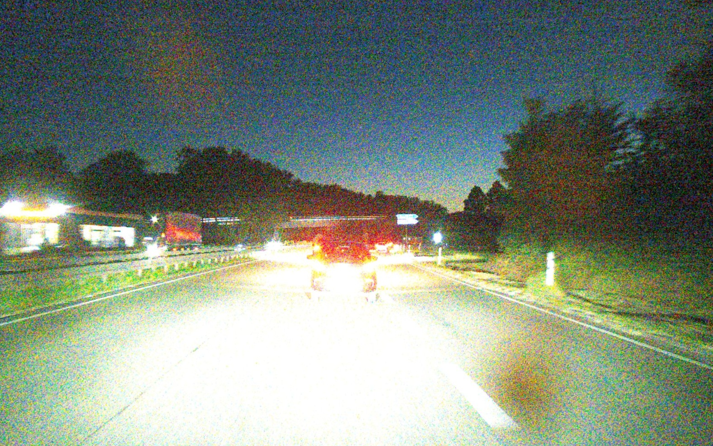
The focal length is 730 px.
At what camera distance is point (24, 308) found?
1453 centimetres

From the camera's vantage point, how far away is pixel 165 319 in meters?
13.6

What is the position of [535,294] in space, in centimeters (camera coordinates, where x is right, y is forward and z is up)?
(477, 1963, -181)

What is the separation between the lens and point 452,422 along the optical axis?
20.6 feet

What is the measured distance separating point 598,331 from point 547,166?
16.7m

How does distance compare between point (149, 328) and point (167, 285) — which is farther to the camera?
point (167, 285)

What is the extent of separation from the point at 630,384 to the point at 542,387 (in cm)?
105

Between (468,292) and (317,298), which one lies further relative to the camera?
(468,292)

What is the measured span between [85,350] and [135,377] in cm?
229

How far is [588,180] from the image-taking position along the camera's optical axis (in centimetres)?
2808

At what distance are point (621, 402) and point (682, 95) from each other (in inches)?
454

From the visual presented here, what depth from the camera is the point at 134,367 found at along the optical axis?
8640mm

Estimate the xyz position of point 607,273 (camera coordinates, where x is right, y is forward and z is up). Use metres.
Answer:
(7.76, 22.89, -1.50)

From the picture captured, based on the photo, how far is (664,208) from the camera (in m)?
24.0

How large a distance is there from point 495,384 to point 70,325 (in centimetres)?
796

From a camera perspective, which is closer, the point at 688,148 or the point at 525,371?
the point at 525,371

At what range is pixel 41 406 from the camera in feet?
21.4

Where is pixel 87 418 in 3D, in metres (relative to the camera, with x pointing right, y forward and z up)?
(-2.30, 6.16, -1.58)

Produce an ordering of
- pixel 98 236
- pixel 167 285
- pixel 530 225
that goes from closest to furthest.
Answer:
pixel 167 285 → pixel 530 225 → pixel 98 236

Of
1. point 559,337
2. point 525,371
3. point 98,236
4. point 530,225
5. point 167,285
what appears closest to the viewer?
point 525,371

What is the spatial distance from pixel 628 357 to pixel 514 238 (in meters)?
21.8

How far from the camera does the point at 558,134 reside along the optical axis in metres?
27.8

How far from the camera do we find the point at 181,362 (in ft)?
29.6
